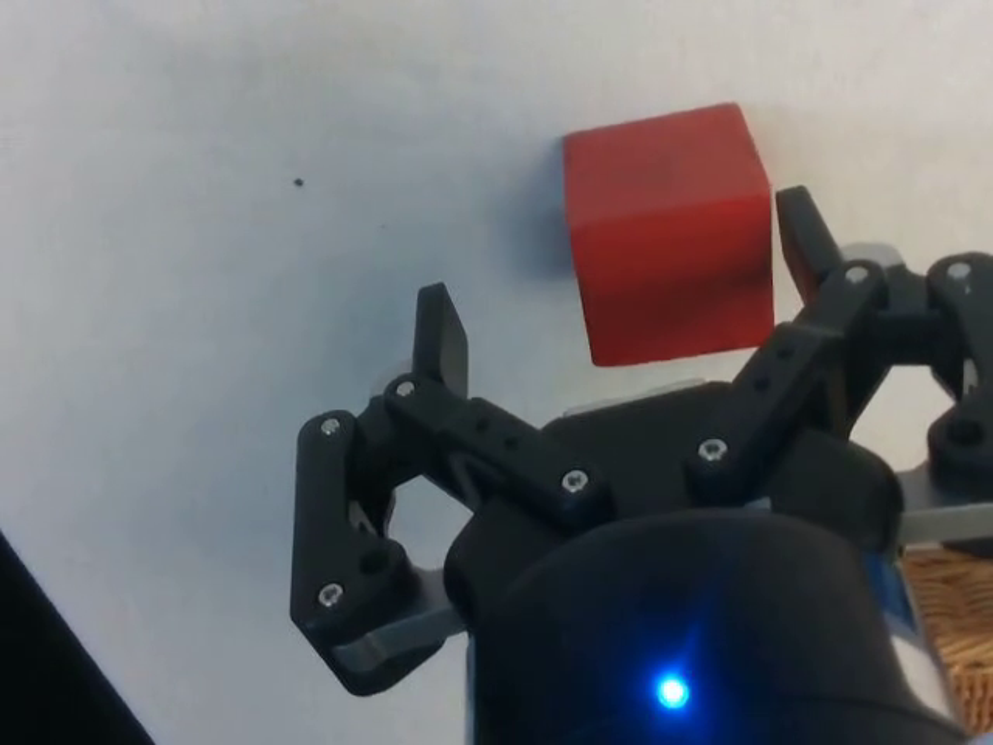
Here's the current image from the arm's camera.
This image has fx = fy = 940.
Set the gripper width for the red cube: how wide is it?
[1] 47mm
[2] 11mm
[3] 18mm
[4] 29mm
1
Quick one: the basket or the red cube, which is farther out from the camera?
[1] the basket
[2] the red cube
1
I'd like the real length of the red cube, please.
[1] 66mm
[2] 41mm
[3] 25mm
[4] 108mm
1
